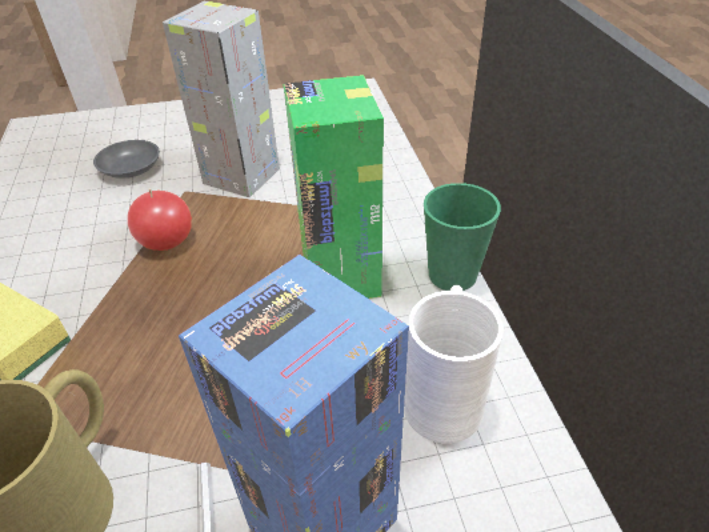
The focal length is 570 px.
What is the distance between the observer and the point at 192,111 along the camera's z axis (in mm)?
646

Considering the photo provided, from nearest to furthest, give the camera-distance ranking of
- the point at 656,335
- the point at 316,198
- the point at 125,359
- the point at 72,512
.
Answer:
the point at 72,512, the point at 316,198, the point at 125,359, the point at 656,335

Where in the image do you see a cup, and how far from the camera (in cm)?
[453,243], 51.6 cm

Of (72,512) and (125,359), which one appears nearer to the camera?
(72,512)

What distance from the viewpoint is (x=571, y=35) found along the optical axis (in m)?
0.683

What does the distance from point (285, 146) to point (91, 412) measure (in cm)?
45.7

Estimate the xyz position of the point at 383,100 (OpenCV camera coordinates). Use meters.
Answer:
(0.043, -0.249, 0.872)

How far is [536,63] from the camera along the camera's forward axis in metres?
0.773

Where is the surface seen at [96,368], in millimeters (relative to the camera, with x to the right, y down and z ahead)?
(-229, 91, 508)

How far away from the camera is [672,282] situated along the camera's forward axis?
569 mm

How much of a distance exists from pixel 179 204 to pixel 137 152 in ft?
0.688

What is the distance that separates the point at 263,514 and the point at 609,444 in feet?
1.831

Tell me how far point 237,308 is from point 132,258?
0.394 m

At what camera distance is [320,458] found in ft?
0.837

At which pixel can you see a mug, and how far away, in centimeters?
(43,498), 33.7 centimeters

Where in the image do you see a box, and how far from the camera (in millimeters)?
(225, 94), 607 millimeters

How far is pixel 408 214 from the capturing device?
0.663 metres

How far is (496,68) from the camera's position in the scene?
0.898m

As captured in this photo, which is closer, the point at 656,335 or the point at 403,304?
the point at 403,304

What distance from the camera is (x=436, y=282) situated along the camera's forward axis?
0.569 m
